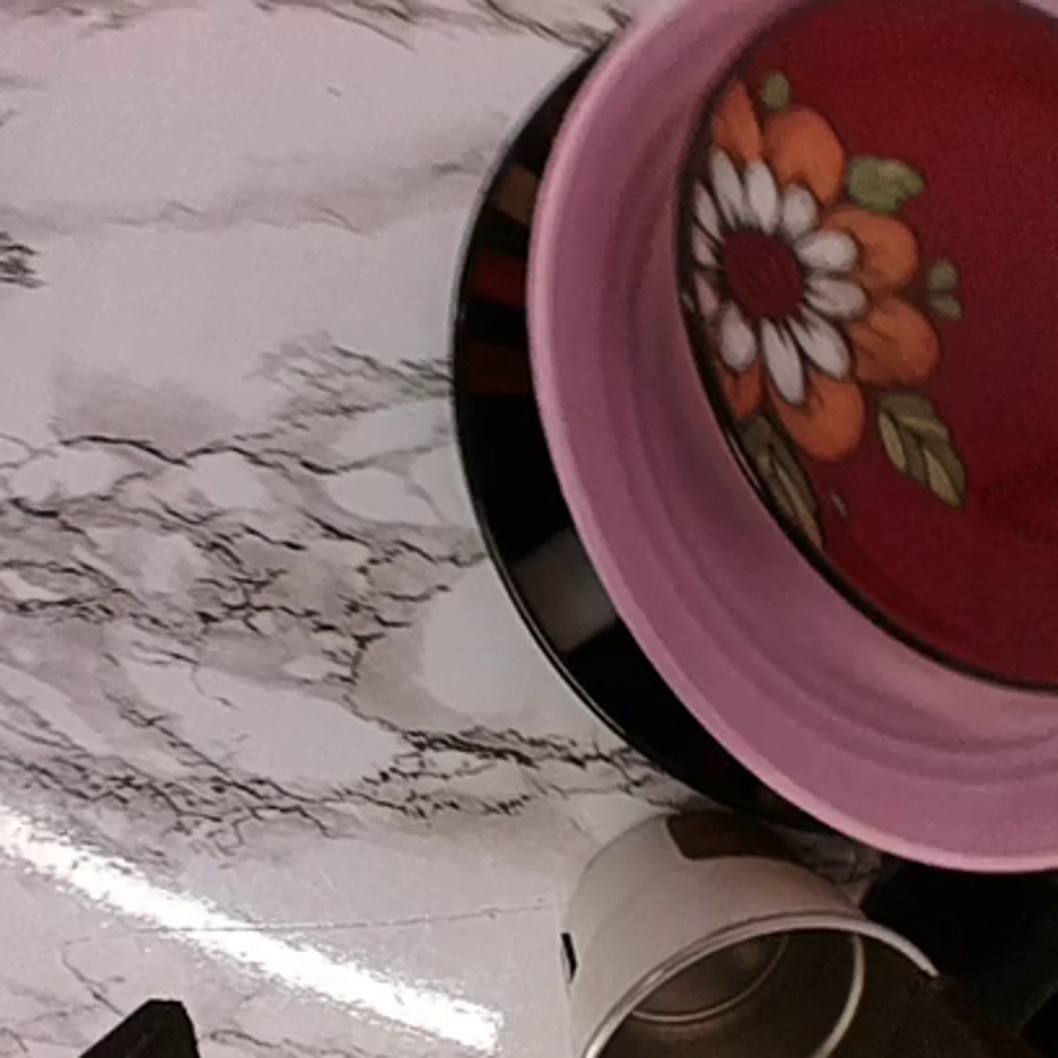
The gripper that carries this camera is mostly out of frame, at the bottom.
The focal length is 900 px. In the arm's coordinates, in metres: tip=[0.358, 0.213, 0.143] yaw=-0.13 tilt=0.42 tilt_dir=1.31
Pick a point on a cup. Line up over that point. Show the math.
Cup: at (737, 991)
Going straight down, the gripper lands at: (508, 778)
Gap right in the image ≈ 0.061 m
Gap up in the image ≈ -0.062 m
Image right, in the arm's axes = (cos(yaw), sin(yaw)) = (cos(-0.13), sin(-0.13)) = (0.992, -0.130)
Image up, in the arm's axes = (-sin(yaw), cos(yaw)) = (0.130, 0.992)
Move = gap right * image right + gap up * image up = 0.061 * (0.992, -0.130) + (-0.062) * (0.130, 0.992) = (0.052, -0.069) m
New position = tip + move = (0.358, 0.213) + (0.052, -0.069) = (0.410, 0.144) m
Distance to move = sqrt(0.052^2 + (-0.069)^2) = 0.086 m
Lined up before moving (within 0.02 m)? 0.086 >= 0.02, so no
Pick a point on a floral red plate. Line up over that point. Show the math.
Floral red plate: at (978, 296)
Going straight down, the gripper lands at: (508, 778)
Gap right in the image ≈ 0.096 m
Gap up in the image ≈ 0.111 m
Image right, in the arm's axes = (cos(yaw), sin(yaw)) = (cos(-0.13), sin(-0.13)) = (0.992, -0.130)
Image up, in the arm's axes = (-sin(yaw), cos(yaw)) = (0.130, 0.992)
Move = gap right * image right + gap up * image up = 0.096 * (0.992, -0.130) + 0.111 * (0.130, 0.992) = (0.110, 0.098) m
New position = tip + move = (0.358, 0.213) + (0.110, 0.098) = (0.468, 0.311) m
Distance to move = sqrt(0.110^2 + 0.098^2) = 0.147 m
Lined up before moving (within 0.02 m)? 0.147 >= 0.02, so no
